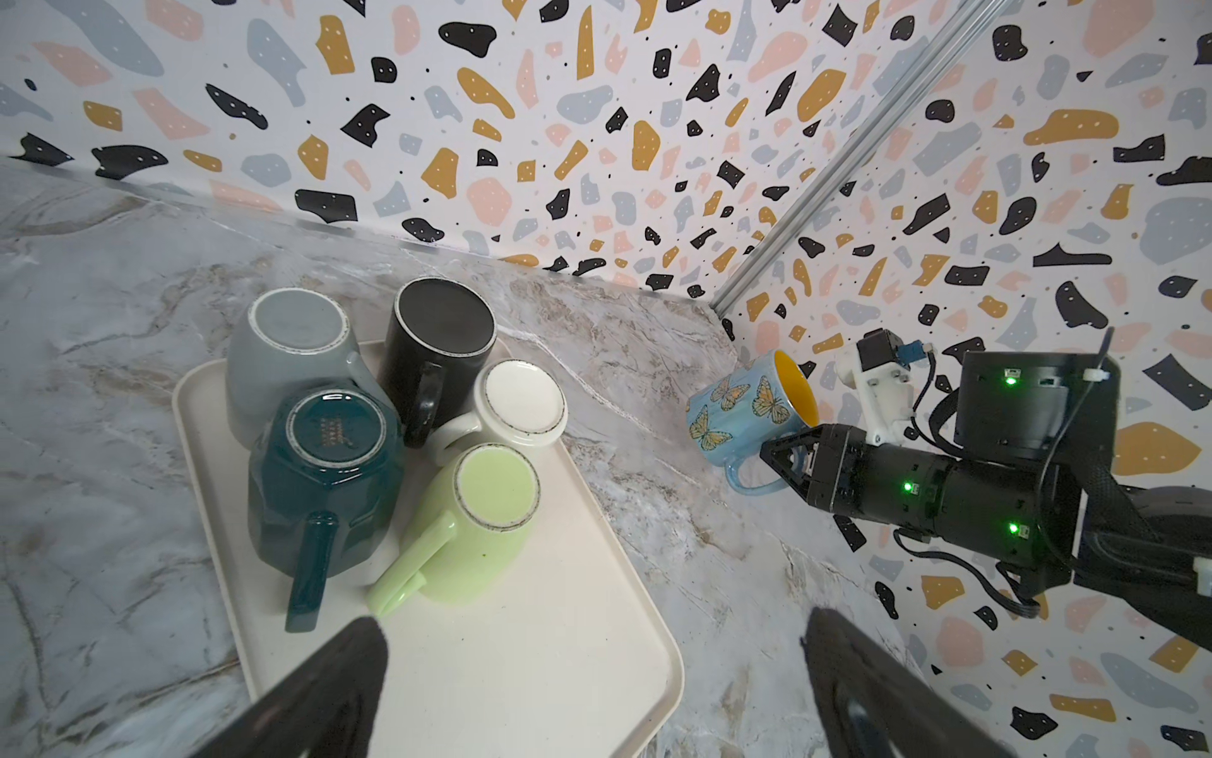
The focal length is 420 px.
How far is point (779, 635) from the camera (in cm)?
45.2
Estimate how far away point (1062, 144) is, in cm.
49.8
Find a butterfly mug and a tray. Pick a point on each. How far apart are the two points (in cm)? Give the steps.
Butterfly mug: pixel (748, 400), depth ≈ 41.6 cm
Tray: pixel (524, 663), depth ≈ 31.3 cm
Gap across the image ≈ 27.0 cm
Depth gap = 41.6 − 31.3 = 10.3 cm
Distance = √(gap across the image² + depth gap²) = √(27.0² + 10.3²) = 28.9 cm
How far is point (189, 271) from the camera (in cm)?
35.0
